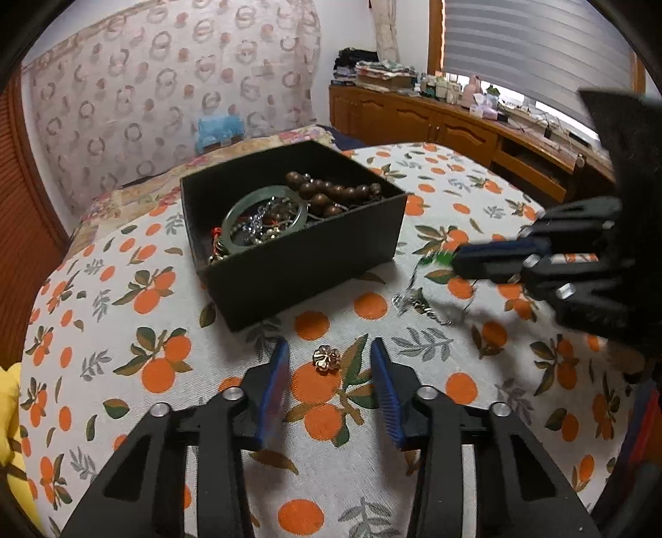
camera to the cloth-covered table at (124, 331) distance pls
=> 14.2cm
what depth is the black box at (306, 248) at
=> 13.1cm
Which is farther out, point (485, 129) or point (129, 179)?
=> point (129, 179)
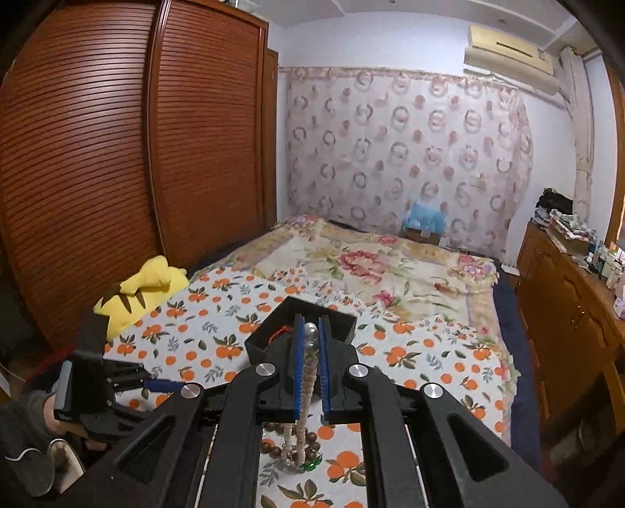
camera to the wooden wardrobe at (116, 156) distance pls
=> 61.7cm
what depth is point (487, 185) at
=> 152.3cm
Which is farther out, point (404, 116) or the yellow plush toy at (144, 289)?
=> point (404, 116)
